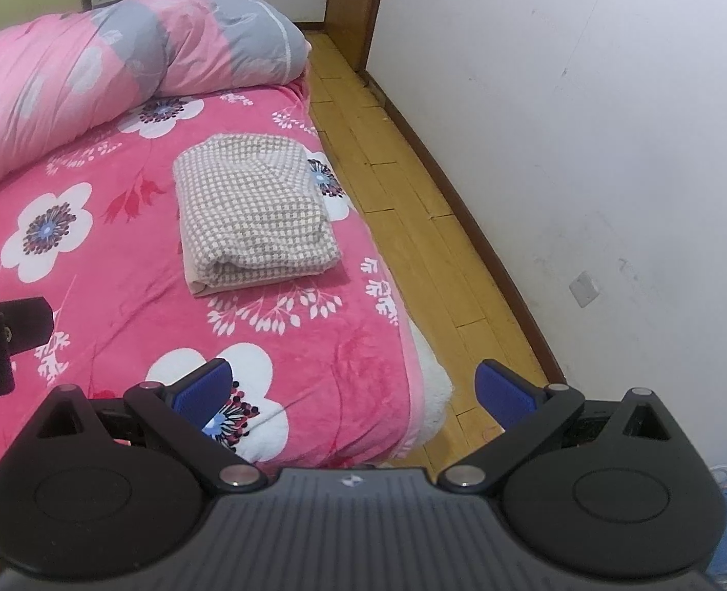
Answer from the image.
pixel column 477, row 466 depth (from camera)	0.064 metres.
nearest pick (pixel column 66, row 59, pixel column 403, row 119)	Pixel column 66, row 59.
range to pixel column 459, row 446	1.128 metres.
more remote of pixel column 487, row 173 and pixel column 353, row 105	Pixel column 353, row 105.
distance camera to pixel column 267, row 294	0.667 metres.
